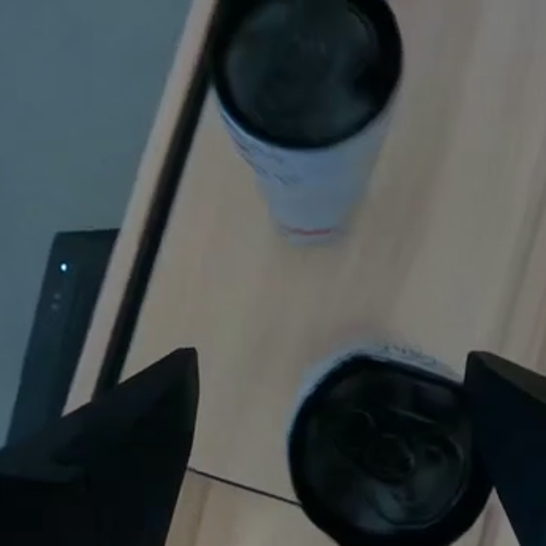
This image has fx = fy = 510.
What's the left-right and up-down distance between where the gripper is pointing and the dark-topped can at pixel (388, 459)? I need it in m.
0.013 right, then 0.032 down
